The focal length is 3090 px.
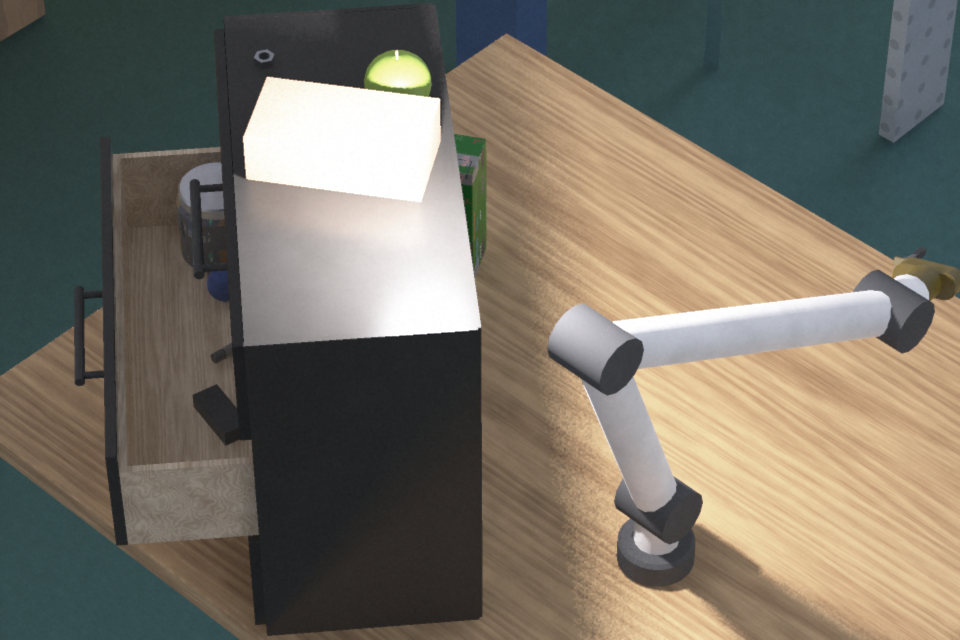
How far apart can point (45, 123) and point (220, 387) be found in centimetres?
202.1

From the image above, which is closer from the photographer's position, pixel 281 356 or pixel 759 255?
pixel 281 356

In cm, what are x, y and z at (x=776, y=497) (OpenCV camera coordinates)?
(32.5, 19.5, 339.4)

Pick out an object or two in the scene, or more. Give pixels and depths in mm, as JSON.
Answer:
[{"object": "box", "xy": [342, 139], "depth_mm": 3085}, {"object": "block", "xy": [218, 413], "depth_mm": 3256}]

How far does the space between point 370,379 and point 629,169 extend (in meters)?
0.87

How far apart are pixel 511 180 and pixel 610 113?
177 mm

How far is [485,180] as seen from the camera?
360.7 centimetres

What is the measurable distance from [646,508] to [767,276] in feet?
1.68

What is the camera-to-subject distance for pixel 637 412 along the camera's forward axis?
3.08 metres

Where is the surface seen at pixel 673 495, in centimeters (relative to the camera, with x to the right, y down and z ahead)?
(20.2, 18.3, 323.0)

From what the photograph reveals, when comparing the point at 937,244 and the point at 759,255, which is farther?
the point at 937,244

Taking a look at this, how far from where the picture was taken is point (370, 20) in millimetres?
3313

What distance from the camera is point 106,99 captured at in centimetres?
528.0

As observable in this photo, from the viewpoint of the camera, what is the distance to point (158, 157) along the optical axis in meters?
3.42

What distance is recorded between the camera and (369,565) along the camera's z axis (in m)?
3.19

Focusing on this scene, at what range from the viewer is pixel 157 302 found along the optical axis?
3404 mm

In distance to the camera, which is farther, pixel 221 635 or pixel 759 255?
pixel 221 635

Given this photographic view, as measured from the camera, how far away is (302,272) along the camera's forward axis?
3031 millimetres
